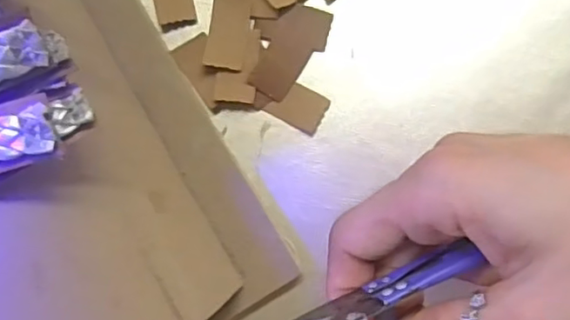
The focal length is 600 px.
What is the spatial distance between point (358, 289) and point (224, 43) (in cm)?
14.3

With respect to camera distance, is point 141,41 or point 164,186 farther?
point 141,41

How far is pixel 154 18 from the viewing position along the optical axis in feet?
0.982

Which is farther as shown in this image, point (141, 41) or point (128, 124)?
point (141, 41)

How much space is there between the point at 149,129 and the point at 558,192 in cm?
18.2

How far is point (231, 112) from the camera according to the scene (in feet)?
0.979

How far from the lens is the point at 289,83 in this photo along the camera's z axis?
29.4 cm

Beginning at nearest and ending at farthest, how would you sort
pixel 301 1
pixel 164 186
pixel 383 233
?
1. pixel 383 233
2. pixel 164 186
3. pixel 301 1

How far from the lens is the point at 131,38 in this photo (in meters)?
0.294

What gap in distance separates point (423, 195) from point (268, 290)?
0.121 metres

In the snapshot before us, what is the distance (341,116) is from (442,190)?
117 millimetres

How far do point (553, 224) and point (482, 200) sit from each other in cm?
2.0

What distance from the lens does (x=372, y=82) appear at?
292 millimetres

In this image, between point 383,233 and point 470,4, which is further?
point 470,4

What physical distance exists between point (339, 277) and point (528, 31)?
15.9cm

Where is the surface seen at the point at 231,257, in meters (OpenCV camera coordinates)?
(-0.025, 0.046, 0.283)

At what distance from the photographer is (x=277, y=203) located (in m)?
0.291

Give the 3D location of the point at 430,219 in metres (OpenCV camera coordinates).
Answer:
(0.045, 0.018, 0.183)

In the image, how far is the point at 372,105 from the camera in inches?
11.49

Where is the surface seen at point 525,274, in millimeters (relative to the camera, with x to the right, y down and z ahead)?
(71, 34, 175)

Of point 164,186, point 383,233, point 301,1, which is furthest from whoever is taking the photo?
point 301,1

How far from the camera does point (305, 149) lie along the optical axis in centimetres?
29.3

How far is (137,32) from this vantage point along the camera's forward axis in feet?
0.967
